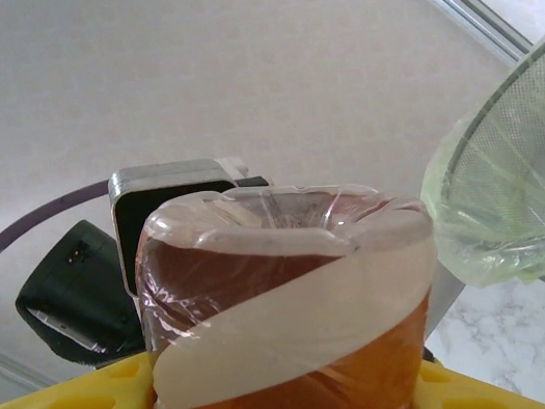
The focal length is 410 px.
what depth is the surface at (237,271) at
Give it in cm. 6.1 cm
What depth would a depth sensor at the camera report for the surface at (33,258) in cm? 72.8 cm
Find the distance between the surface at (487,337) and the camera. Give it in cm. 62.5 cm
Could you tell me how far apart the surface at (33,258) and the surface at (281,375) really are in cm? 79.7 cm
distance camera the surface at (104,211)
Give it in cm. 71.3 cm
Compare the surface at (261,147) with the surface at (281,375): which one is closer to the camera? the surface at (281,375)
